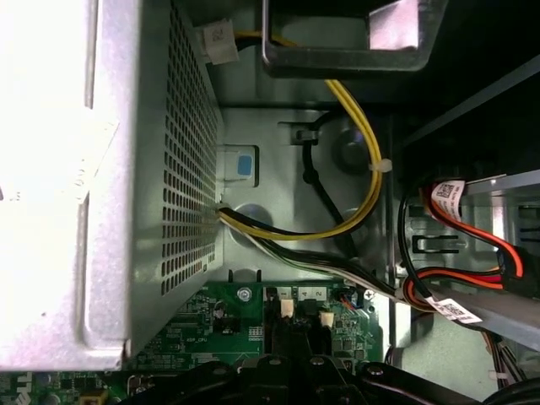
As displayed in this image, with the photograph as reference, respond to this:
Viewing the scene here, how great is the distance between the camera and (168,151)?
0.257 ft

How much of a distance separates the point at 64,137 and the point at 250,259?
0.158m

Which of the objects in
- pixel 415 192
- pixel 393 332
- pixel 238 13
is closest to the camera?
pixel 238 13

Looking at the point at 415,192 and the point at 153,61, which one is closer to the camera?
the point at 153,61

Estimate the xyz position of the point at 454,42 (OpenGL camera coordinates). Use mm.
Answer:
(72, 64, -128)

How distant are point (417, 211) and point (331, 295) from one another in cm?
7.5

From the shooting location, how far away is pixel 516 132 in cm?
11.6

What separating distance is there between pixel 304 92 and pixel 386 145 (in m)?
0.065

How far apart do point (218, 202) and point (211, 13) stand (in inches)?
3.74

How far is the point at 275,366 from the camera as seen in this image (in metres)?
0.104

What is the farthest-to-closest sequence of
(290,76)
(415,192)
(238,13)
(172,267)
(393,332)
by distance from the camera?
(393,332) → (415,192) → (238,13) → (172,267) → (290,76)

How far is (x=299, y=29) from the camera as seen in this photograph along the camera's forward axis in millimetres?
116

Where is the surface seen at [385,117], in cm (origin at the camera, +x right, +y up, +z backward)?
(7.3, 5.6, -21.0)

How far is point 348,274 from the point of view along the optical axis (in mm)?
190

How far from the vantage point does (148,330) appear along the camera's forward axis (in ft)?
0.208

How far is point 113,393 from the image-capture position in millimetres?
187

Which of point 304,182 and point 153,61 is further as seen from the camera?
point 304,182

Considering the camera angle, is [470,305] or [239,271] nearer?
[470,305]

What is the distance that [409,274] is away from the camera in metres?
0.140

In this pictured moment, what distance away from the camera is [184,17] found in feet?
0.304

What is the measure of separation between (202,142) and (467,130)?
112 millimetres

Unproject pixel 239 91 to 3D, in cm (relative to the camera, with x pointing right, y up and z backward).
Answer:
(-1.7, 6.4, -18.6)

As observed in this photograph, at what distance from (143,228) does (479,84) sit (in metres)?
0.179
